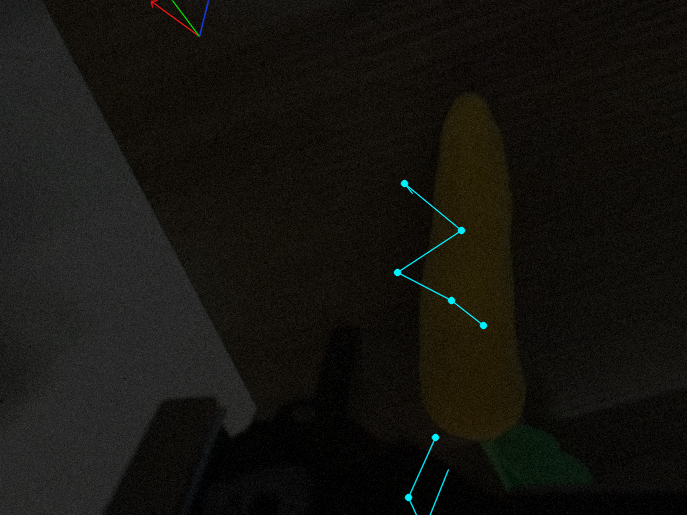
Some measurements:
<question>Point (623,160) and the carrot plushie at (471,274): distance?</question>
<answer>They're about 0.070 m apart.</answer>
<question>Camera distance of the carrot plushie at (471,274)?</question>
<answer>Maybe 0.181 m.</answer>
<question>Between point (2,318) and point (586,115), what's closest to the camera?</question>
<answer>Point (586,115) sits closer.</answer>
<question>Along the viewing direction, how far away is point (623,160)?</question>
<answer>0.201 m or so.</answer>
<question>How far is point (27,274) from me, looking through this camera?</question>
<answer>Maybe 1.103 m.</answer>
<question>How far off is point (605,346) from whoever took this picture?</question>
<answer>Approximately 0.225 m.</answer>
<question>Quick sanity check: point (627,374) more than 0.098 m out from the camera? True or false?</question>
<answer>true</answer>
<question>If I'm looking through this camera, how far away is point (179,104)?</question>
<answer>That's 0.225 m.</answer>
